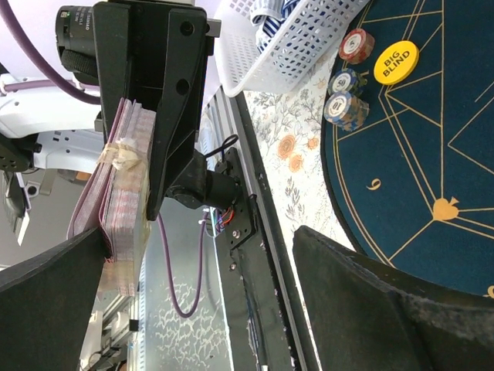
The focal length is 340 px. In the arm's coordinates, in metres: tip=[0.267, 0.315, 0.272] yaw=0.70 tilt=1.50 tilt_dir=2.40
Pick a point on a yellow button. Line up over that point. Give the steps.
Yellow button: at (395, 65)
Spot straight below the gripper: (482, 299)
Error right in the picture ≈ 0.017 m (as if seen from straight overhead; perspective puts the point's pixel left of the landing spot)
Error up in the picture ≈ 0.258 m
Picture right, in the arm's axes = (cos(yaw), sin(yaw)) = (cos(0.70), sin(0.70)) = (0.765, 0.644)
Picture up, in the arm's axes = (-sin(yaw), cos(yaw)) = (-0.644, 0.765)
Move = error right * picture right + error up * picture up = 0.017 * (0.765, 0.644) + 0.258 * (-0.644, 0.765) = (-0.153, 0.208) m
Goal = tip + move = (0.267, 0.315) + (-0.153, 0.208) = (0.114, 0.523) m
Length of the move = sqrt((-0.153)^2 + 0.208^2) = 0.258 m
Lined up before the move (within 0.02 m)? 0.258 >= 0.02, so no
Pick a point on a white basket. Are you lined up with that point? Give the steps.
White basket: at (270, 73)
Spot straight below the gripper: (482, 299)
Error right in the picture ≈ -0.115 m
Error up in the picture ≈ 0.344 m
Picture right, in the arm's axes = (cos(yaw), sin(yaw)) = (cos(0.70), sin(0.70)) = (0.765, 0.644)
Picture up, in the arm's axes = (-sin(yaw), cos(yaw)) = (-0.644, 0.765)
Move = error right * picture right + error up * picture up = -0.115 * (0.765, 0.644) + 0.344 * (-0.644, 0.765) = (-0.310, 0.189) m
Goal = tip + move = (0.267, 0.315) + (-0.310, 0.189) = (-0.043, 0.504) m
Length of the move = sqrt((-0.310)^2 + 0.189^2) = 0.363 m
Lined up (within 0.02 m)? 0.363 >= 0.02, so no
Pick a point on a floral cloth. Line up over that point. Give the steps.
Floral cloth: at (286, 115)
Spot straight below the gripper: (482, 299)
Error right in the picture ≈ -0.159 m
Error up in the picture ≈ 0.328 m
Picture right, in the arm's axes = (cos(yaw), sin(yaw)) = (cos(0.70), sin(0.70)) = (0.765, 0.644)
Picture up, in the arm's axes = (-sin(yaw), cos(yaw)) = (-0.644, 0.765)
Move = error right * picture right + error up * picture up = -0.159 * (0.765, 0.644) + 0.328 * (-0.644, 0.765) = (-0.333, 0.149) m
Goal = tip + move = (0.267, 0.315) + (-0.333, 0.149) = (-0.066, 0.464) m
Length of the move = sqrt((-0.333)^2 + 0.149^2) = 0.365 m
Lined up before the move (within 0.02 m)? 0.365 >= 0.02, so no
